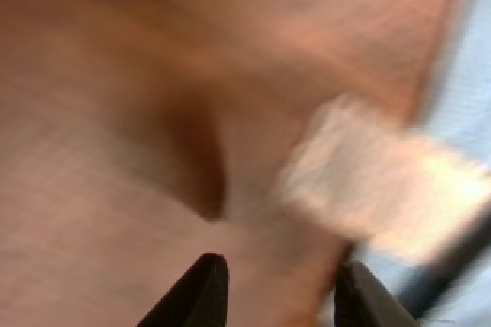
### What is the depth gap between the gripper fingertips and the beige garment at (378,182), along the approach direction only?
0.020 metres

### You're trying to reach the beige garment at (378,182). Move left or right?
right

